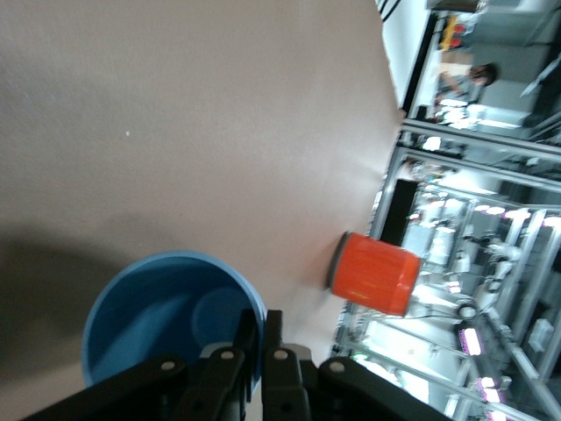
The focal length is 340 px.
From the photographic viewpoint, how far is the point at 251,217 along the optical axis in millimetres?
371

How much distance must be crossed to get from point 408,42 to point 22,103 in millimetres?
1087

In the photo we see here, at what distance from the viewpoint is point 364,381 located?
0.104 m

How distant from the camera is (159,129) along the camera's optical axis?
0.706 ft

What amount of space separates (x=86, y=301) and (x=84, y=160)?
0.085 metres

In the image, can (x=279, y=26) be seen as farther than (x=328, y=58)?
No

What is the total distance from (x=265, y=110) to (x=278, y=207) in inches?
5.54

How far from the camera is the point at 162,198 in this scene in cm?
23.6

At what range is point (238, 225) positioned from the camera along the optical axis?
1.153 ft

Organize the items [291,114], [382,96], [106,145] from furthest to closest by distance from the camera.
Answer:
[382,96]
[291,114]
[106,145]

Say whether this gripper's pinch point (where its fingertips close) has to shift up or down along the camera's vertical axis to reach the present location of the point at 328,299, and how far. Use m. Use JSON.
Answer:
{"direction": "down", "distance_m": 0.190}

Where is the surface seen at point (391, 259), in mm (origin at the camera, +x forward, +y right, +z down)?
(835, 266, 110)

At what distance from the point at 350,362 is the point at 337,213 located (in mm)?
669

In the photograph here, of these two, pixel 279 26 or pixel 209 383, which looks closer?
pixel 209 383

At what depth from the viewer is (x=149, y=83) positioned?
0.647ft

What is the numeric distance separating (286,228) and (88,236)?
0.316 metres

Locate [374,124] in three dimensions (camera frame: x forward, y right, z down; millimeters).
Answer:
(874, 236, -232)

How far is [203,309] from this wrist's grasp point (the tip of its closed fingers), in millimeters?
92

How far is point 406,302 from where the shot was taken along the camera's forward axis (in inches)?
32.09

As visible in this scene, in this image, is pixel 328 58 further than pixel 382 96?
No

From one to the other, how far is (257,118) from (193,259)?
0.187 metres

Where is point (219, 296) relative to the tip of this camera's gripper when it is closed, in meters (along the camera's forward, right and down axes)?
(0.082, -0.036, -0.003)

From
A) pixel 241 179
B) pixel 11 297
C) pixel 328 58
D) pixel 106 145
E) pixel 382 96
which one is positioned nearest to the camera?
pixel 11 297

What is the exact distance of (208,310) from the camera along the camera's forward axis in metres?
0.245

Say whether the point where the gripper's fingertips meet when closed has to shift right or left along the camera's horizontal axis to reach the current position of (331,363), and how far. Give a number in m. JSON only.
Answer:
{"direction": "right", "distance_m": 0.026}

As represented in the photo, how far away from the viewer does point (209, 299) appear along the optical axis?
0.246 metres

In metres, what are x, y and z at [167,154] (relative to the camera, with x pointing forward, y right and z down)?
(0.228, -0.078, -0.040)
